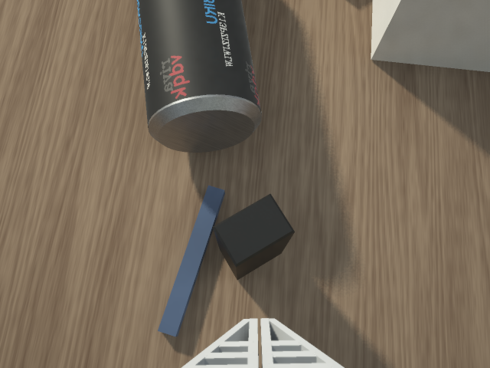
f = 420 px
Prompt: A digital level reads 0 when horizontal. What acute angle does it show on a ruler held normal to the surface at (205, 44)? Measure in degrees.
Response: 80°

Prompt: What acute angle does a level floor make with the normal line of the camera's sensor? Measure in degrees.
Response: 72°

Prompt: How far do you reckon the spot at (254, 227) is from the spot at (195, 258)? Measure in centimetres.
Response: 5.6 cm

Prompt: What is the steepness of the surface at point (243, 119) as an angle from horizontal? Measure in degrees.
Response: 89°

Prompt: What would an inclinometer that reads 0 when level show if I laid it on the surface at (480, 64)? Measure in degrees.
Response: 90°

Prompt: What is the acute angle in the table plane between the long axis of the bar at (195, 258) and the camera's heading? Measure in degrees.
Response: 15°

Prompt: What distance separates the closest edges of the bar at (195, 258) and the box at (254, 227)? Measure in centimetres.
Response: 0.6 cm

